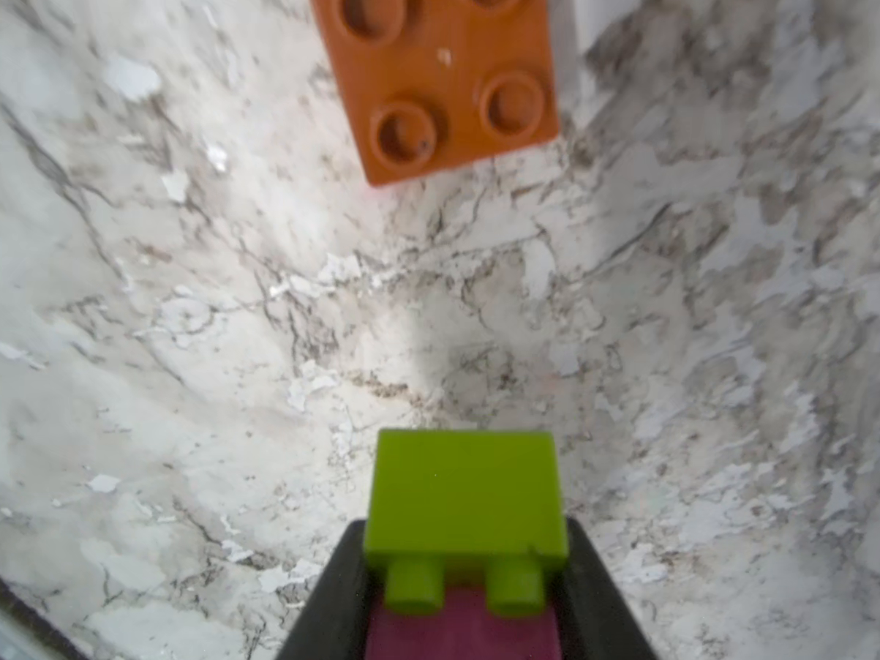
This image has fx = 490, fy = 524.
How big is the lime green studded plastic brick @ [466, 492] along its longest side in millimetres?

32 mm

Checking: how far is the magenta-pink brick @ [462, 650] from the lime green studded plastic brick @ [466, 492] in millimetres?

21 mm

